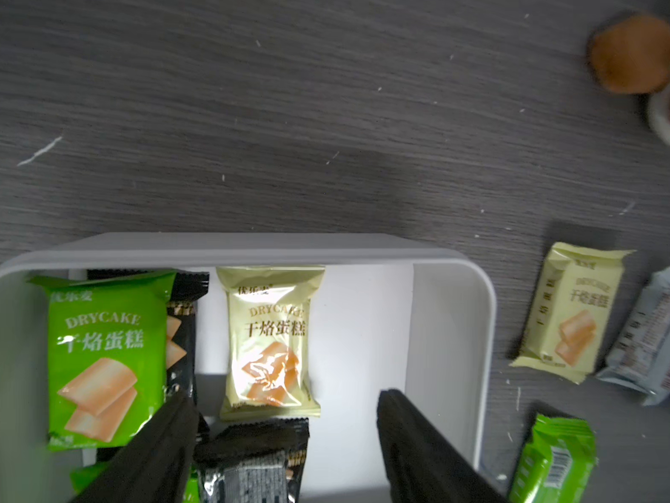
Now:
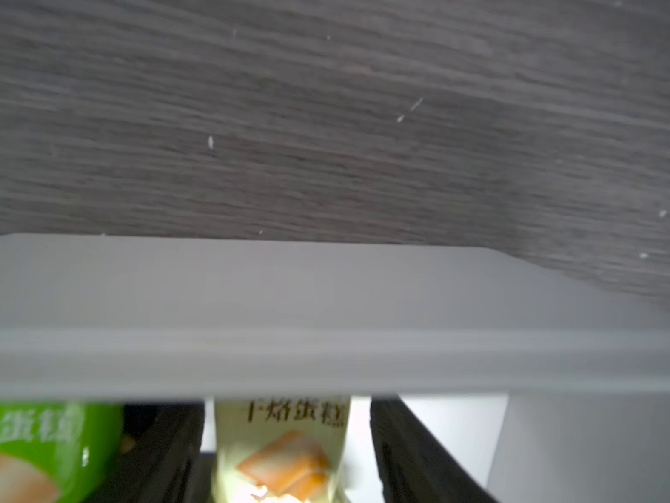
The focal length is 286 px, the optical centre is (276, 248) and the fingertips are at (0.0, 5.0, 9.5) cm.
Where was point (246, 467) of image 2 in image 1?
[248, 368]
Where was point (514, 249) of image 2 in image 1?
[401, 234]
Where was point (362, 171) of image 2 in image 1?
[308, 191]
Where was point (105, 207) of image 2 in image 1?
[161, 216]
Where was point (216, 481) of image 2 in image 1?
[230, 381]
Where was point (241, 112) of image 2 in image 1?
[240, 161]
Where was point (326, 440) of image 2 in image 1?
[295, 345]
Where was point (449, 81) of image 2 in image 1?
[352, 143]
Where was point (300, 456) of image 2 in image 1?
[280, 358]
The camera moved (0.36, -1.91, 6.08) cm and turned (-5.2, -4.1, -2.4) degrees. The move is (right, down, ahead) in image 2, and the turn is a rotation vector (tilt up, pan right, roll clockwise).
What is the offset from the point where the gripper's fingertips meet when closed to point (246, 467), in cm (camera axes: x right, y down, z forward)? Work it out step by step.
In image 1: (248, 368)
Lens distortion: small
With the camera's turn undone = (248, 368) rotated by (5.2, 4.1, 2.4) degrees = (265, 337)
Parallax in y = 337 - 467 = -130 px
Pixels from centre = 337 - 248 = 89 px
Depth = (focal length * move down - pixels from centre * move ahead) / parallax = (286 * (-1.91) - 89 * 6.08) / (-130) = (-546.26 - 541.12) / (-130) = -1087.38 / (-130) = 8.4 cm
Right of the camera ≈ -0.9 cm
Down from the camera ≈ 6.0 cm
From the fingertips = (right, down, depth) - fingertips = (-0.9, 6.0, 8.4) - (0.0, 5.0, 9.5) = (-0.9, 1.0, -1.1) cm
Between the fingers? yes
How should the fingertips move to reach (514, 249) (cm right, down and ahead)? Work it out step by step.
In image 1: (401, 234)
Lens distortion: small
With the camera's turn undone = (401, 234) rotated by (5.2, 4.1, 2.4) degrees = (428, 213)
Parallax in x = 428 - 514 = -86 px
Pixels from centre = 428 - 276 = 152 px
Depth = (focal length * move right - pixels from centre * move ahead) / parallax = (286 * 0.36 - 152 * 6.08) / (-86) = (102.96 - 924.16) / (-86) = -821.2 / (-86) = 9.5 cm
Right of the camera = (x - centre x) * depth / focal length = (514 - 276) * 9.5 / 286 = 7.9 cm
Down from the camera = (y - centre y) * depth / focal length = (249 - 248) * 9.5 / 286 = 0.0 cm
From the fingertips = (right, down, depth) - fingertips = (7.9, 0.0, 9.5) - (0.0, 5.0, 9.5) = (7.9, -5.0, 0.0) cm
Between the fingers? no
